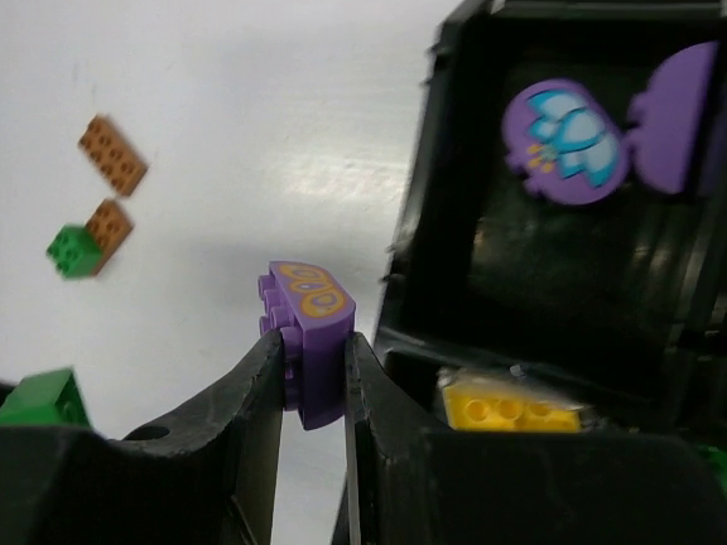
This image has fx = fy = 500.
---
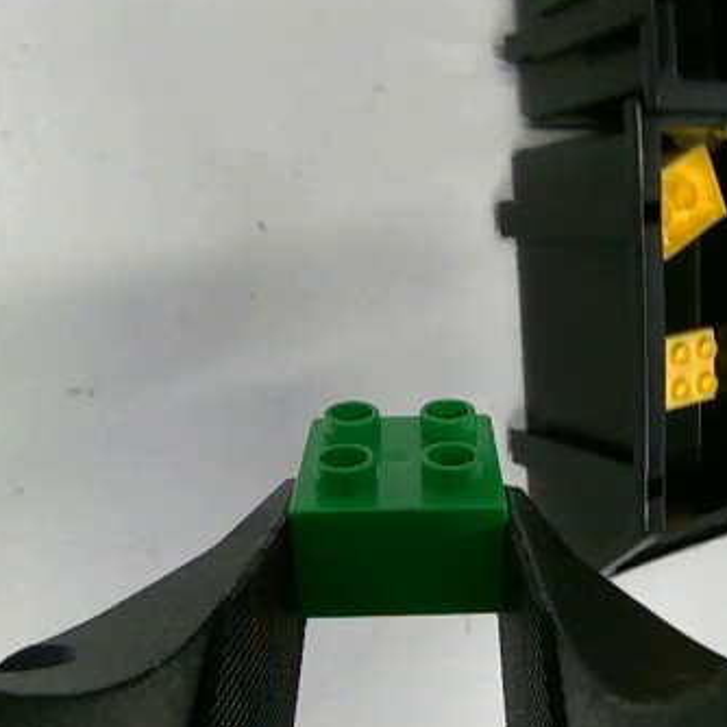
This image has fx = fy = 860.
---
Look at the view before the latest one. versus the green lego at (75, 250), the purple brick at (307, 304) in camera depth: closer
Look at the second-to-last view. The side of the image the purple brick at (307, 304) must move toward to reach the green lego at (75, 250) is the left.
